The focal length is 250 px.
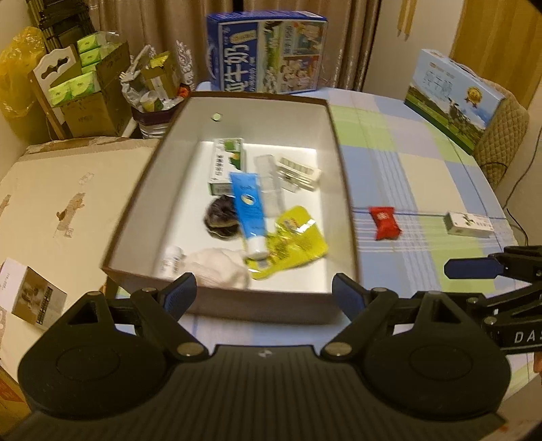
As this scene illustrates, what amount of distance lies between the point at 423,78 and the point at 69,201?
4.139 feet

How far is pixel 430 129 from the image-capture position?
58.4 cm

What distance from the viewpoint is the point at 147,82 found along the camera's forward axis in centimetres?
92.8

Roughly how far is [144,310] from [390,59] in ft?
4.572

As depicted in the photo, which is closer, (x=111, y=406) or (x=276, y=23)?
(x=111, y=406)

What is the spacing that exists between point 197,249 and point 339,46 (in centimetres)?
144.7

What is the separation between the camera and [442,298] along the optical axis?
7.3 cm

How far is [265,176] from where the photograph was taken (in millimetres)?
372

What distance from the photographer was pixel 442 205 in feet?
1.380

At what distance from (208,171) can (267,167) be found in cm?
12.2

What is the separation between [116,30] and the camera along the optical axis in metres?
1.124

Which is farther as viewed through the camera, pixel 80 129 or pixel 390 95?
pixel 390 95

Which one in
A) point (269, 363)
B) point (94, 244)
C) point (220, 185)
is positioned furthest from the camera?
point (94, 244)

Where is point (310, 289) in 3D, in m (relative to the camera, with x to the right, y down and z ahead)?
(0.060, 0.098, 0.322)

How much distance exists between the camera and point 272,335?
0.281m

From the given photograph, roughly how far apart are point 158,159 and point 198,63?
57.94 inches

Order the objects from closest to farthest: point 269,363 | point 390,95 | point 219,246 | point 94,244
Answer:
point 269,363 → point 219,246 → point 94,244 → point 390,95

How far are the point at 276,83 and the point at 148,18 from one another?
50.13 inches

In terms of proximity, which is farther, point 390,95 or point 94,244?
point 390,95

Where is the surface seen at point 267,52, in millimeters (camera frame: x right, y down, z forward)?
(5, -373, 497)

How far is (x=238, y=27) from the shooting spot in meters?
0.420

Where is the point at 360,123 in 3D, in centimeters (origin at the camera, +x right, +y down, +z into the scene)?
(23.6, -22.6, 56.5)

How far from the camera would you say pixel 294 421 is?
3.7cm
